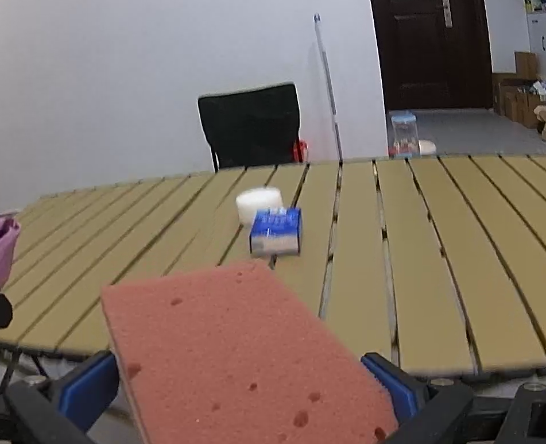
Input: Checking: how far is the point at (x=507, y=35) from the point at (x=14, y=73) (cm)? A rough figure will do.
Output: 417
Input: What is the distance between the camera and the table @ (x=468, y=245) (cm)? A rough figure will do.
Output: 43
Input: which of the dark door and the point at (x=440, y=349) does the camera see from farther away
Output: dark door
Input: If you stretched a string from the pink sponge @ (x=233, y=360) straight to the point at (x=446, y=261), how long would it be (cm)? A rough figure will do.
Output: 34
